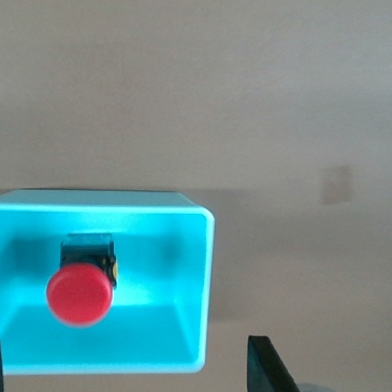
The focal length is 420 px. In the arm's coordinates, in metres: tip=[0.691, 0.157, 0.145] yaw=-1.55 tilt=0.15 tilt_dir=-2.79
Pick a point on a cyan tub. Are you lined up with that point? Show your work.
Cyan tub: at (204, 281)
Going straight down, the gripper lands at: (129, 222)
Offset right in the picture ≈ 0.047 m
Offset up in the picture ≈ -0.019 m
Picture right, in the arm's axes = (cos(yaw), sin(yaw)) = (cos(-1.55), sin(-1.55)) = (0.021, -1.000)
Picture up, in the arm's axes = (-sin(yaw), cos(yaw)) = (1.000, 0.021)
Move = offset right * picture right + offset up * picture up = 0.047 * (0.021, -1.000) + (-0.019) * (1.000, 0.021) = (-0.018, -0.047) m
New position = tip + move = (0.691, 0.157) + (-0.018, -0.047) = (0.673, 0.110) m
Length of the move = sqrt((-0.018)^2 + (-0.047)^2) = 0.050 m
Lined up (within 0.02 m)? 0.050 >= 0.02, so no
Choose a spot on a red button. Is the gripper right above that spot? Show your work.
Red button: at (79, 293)
Going straight down, the gripper lands at: (129, 222)
Offset right in the picture ≈ -0.029 m
Offset up in the picture ≈ -0.018 m
Picture right, in the arm's axes = (cos(yaw), sin(yaw)) = (cos(-1.55), sin(-1.55)) = (0.021, -1.000)
Picture up, in the arm's axes = (-sin(yaw), cos(yaw)) = (1.000, 0.021)
Move = offset right * picture right + offset up * picture up = -0.029 * (0.021, -1.000) + (-0.018) * (1.000, 0.021) = (-0.019, 0.029) m
New position = tip + move = (0.691, 0.157) + (-0.019, 0.029) = (0.672, 0.186) m
Length of the move = sqrt((-0.019)^2 + 0.029^2) = 0.035 m
Lined up (within 0.02 m)? 0.035 >= 0.02, so no
